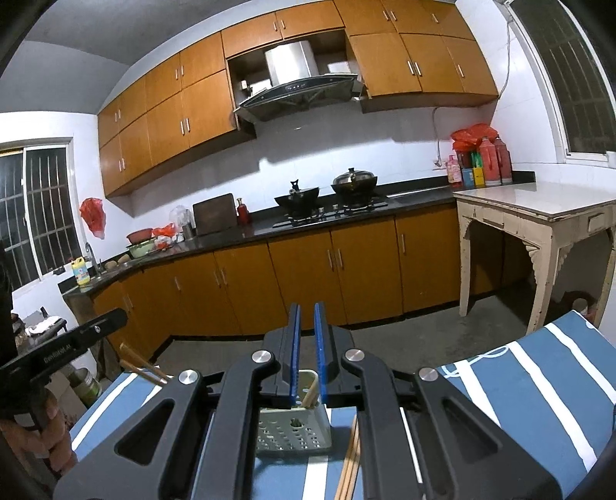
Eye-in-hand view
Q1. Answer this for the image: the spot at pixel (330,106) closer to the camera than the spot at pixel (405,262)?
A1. No.

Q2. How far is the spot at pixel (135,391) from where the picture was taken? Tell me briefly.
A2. Seen from the camera, the spot at pixel (135,391) lies at a depth of 41 cm.

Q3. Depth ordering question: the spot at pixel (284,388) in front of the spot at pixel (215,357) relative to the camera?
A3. Yes.

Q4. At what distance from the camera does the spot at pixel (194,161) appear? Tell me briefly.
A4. The spot at pixel (194,161) sits 193 cm from the camera.

